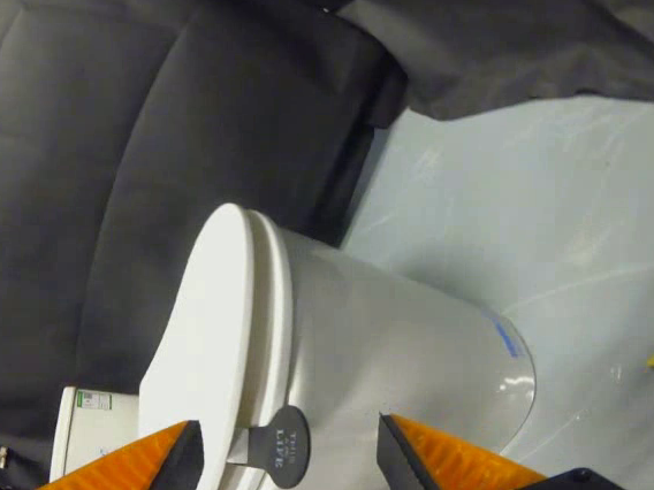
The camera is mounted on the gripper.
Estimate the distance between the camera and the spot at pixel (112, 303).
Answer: 0.851 m or so.
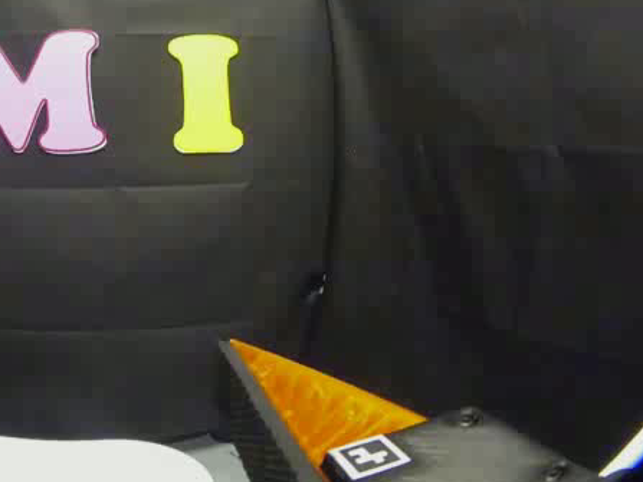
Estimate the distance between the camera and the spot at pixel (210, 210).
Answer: 1.044 m or so.
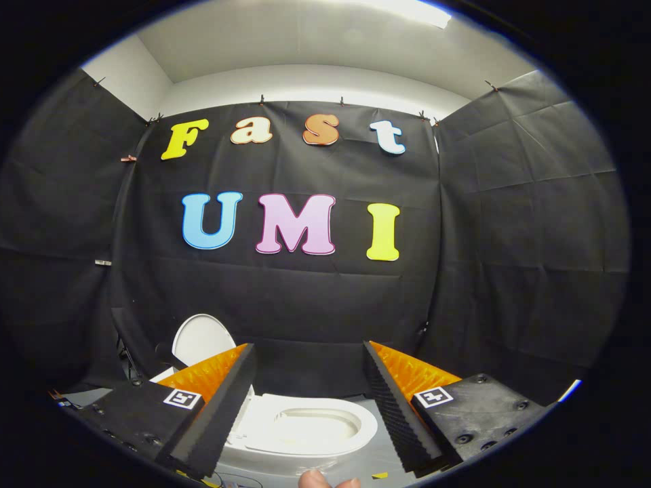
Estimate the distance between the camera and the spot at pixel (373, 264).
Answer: 1.012 m or so.
